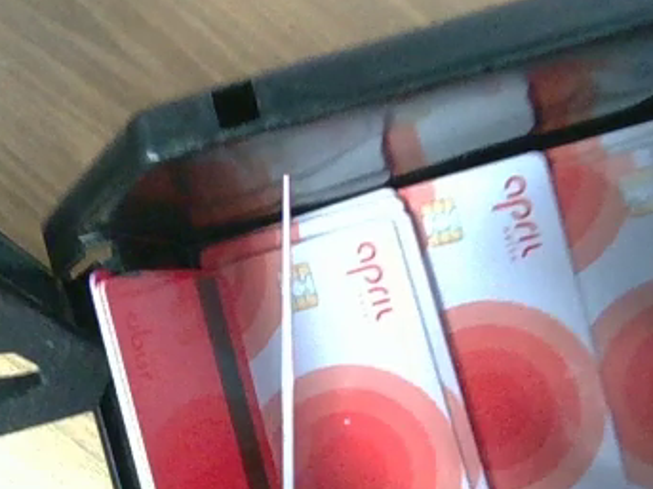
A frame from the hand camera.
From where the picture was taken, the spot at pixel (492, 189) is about 192 mm away.
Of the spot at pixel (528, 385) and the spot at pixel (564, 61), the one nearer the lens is the spot at pixel (564, 61).
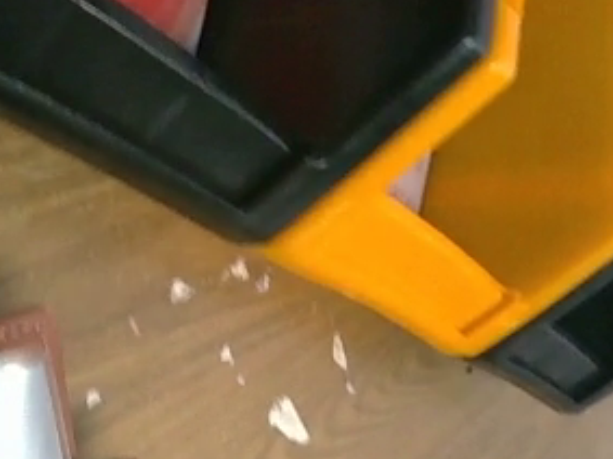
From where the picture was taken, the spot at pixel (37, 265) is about 177 mm away.
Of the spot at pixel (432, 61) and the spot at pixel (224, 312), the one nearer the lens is the spot at pixel (432, 61).
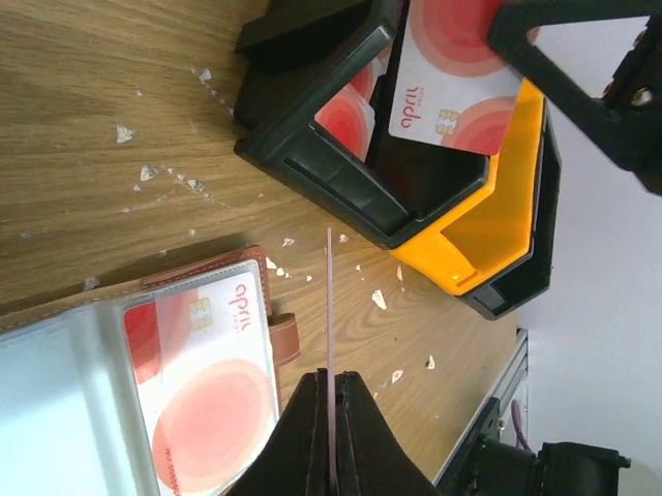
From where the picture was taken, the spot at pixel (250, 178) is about 188 mm away.
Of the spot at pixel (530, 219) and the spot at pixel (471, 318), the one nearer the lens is the spot at pixel (530, 219).
